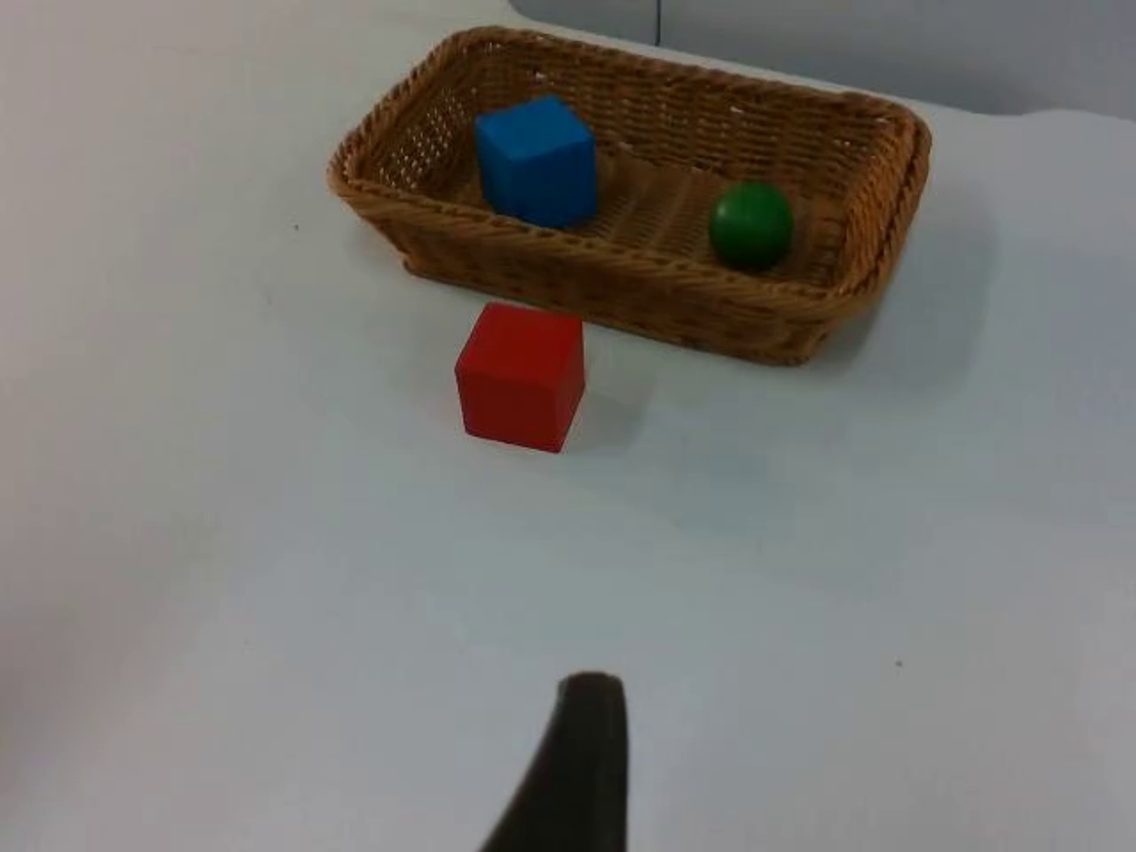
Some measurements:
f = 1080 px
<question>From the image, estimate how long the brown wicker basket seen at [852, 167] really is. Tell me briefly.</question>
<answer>Around 29.4 centimeters long.</answer>
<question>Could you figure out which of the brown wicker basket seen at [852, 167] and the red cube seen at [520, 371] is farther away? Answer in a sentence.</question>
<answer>I think the brown wicker basket.</answer>
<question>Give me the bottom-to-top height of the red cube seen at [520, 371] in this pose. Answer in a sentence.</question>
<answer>Its top is 5.0 centimeters up.</answer>
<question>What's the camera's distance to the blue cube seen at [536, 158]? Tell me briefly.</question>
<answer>Looks like 56.9 centimeters.</answer>
